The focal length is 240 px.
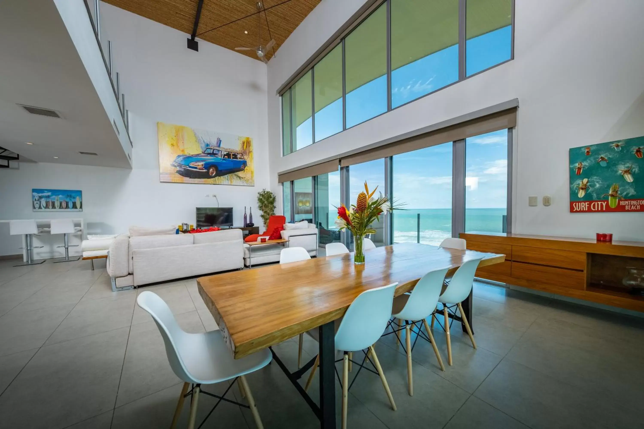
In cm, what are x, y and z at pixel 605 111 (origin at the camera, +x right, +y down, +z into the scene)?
(294, -107, 246)

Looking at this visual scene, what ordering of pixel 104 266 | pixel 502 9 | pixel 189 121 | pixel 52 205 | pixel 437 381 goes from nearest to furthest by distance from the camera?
pixel 437 381 → pixel 502 9 → pixel 104 266 → pixel 52 205 → pixel 189 121

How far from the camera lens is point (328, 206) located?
21.1ft

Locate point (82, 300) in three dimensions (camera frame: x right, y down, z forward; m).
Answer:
(-3.05, 1.09, 3.01)

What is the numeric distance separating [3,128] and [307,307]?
5.16 meters

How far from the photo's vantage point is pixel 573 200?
8.71 ft

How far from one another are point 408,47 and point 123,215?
7.85m

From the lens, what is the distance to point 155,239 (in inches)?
137

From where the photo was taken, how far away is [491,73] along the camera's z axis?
3219mm

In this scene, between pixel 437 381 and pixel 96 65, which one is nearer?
pixel 437 381

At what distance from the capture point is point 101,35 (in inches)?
107

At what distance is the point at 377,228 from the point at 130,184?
21.9ft

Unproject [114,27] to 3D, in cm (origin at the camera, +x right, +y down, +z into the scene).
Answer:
(-541, -488, 616)

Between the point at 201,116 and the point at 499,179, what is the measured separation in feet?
25.9

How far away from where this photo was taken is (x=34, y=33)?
152 centimetres

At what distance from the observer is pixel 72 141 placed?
3.95m

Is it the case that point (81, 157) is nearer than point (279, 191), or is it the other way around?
point (81, 157)

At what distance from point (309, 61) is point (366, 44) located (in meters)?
1.99

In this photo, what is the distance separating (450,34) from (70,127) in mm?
5718

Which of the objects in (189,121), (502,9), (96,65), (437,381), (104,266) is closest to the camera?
(437,381)

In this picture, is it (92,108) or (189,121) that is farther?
(189,121)

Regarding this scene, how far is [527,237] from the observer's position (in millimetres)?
2686

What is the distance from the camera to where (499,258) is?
2.07 metres
